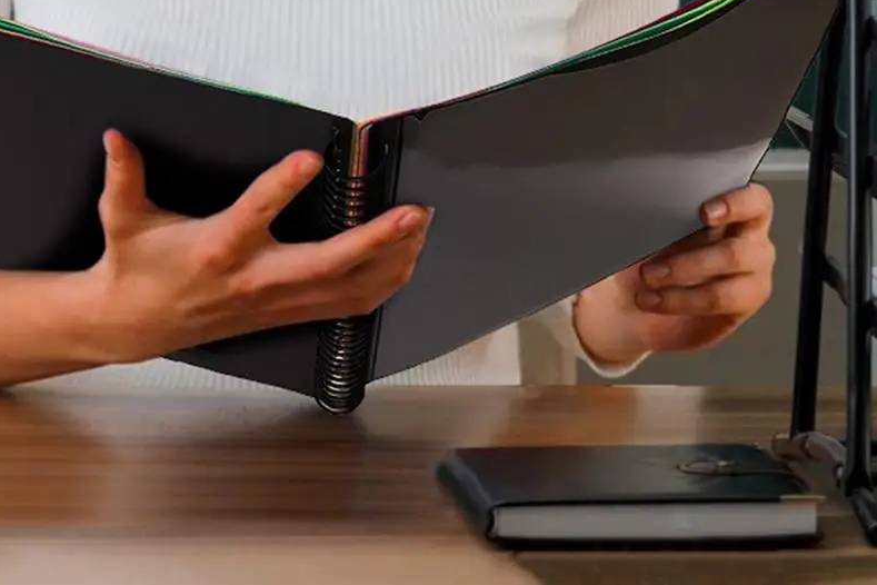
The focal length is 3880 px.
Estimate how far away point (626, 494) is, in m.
1.578
